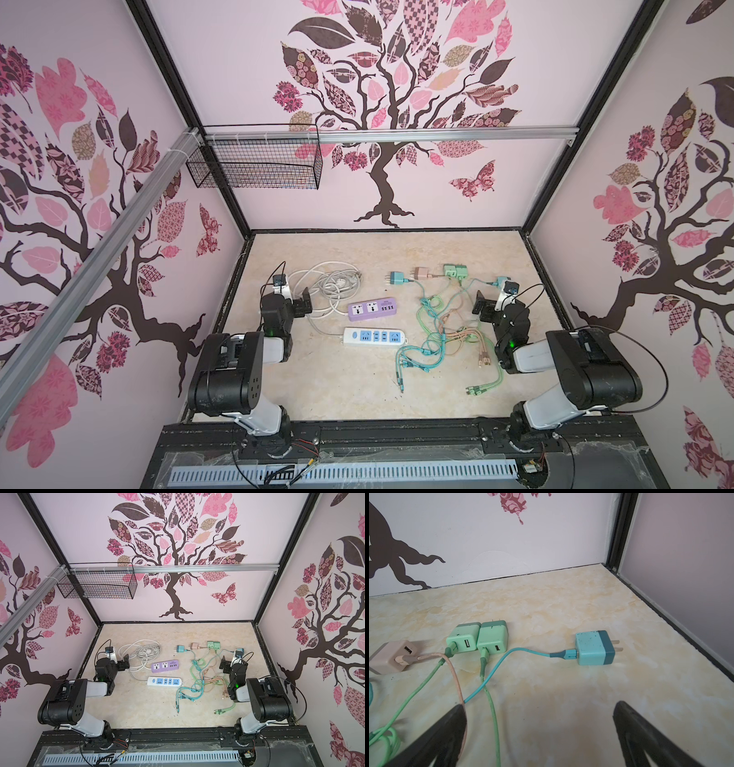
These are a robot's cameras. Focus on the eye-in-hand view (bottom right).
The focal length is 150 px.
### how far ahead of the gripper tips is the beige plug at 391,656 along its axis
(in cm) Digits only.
10.8

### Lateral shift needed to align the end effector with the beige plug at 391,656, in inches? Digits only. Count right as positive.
-7.9

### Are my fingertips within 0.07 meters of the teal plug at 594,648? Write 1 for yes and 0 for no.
0

